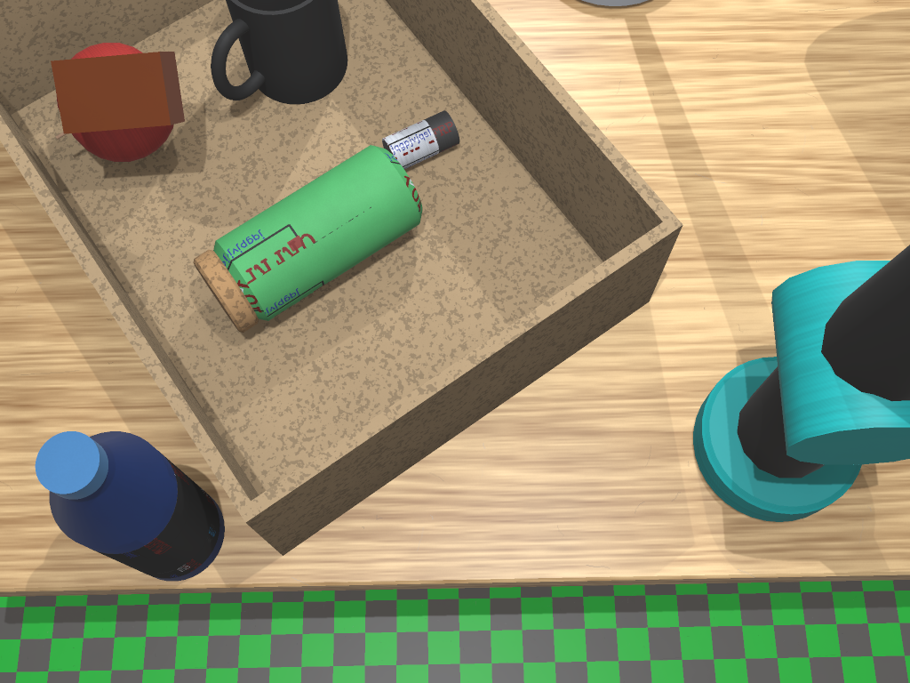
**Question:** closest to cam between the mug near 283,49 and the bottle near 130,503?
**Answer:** the bottle

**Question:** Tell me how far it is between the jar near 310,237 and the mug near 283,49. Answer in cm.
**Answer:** 14.0 centimeters

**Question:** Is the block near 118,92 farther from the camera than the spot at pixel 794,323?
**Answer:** yep

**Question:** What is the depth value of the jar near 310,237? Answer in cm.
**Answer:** 67.3 centimeters

